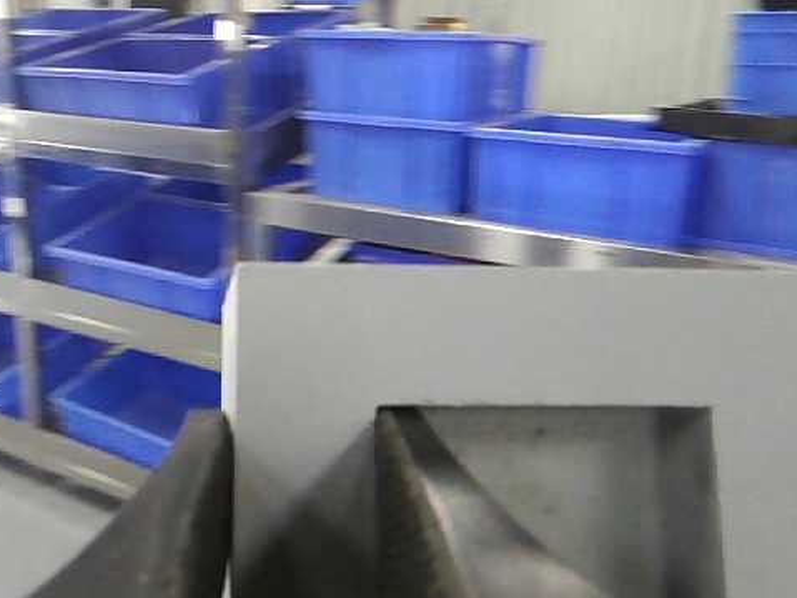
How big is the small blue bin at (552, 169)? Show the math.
Actual size: about 35.6 cm
Opposite edges: (472, 158), (696, 191)
Size in the image = sqrt((696 - 472)^2 + (191 - 158)^2) = 226 px
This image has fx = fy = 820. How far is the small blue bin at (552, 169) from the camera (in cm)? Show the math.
Distance from the camera = focal length * actual size / size in the image = 820 * 35.6 / 226 = 129.2 cm
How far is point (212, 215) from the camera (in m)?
2.072
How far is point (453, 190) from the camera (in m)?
1.466
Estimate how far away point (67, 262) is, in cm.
194.4
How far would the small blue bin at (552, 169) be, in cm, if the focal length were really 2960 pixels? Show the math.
Distance from the camera = focal length * actual size / size in the image = 2960 * 35.6 / 226 = 466.3 cm
